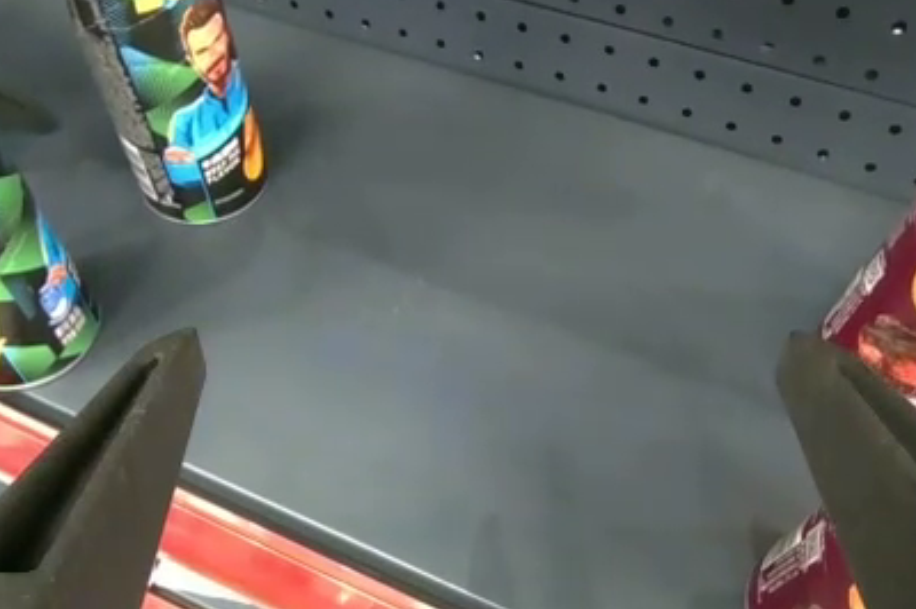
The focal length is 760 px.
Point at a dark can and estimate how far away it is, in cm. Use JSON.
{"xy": [149, 14], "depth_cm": 28.6}
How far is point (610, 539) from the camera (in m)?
0.29
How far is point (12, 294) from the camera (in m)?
0.29
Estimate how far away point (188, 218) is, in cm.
37.5
